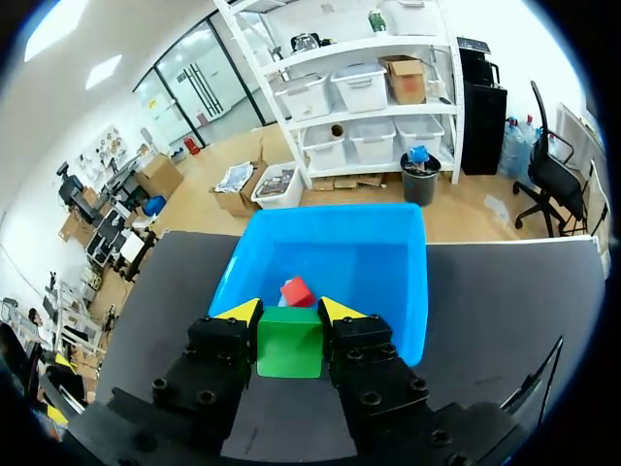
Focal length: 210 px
Q: Between the green cube near (289, 342) and the spot at (210, 215), which is at greater depth?
A: The spot at (210, 215)
Q: Length of the straight line joining the green cube near (289, 342) and the spot at (323, 167) in cm? A rough figure will do. Don't use digits.
A: One hundred forty-five centimetres
Q: In this image, is the box near (382, 266) over 10 centimetres away from the camera?
A: Yes
Q: Tell me the distance between the spot at (361, 78) and the red cube near (297, 290). (in cm) A rough figure will do. Don't use digits.
A: One hundred three centimetres
Q: Taking depth into account, what's the distance between the box near (382, 266) and the spot at (201, 76) in cm? A rough figure will do. Don't use digits.
A: Three hundred ninety-three centimetres
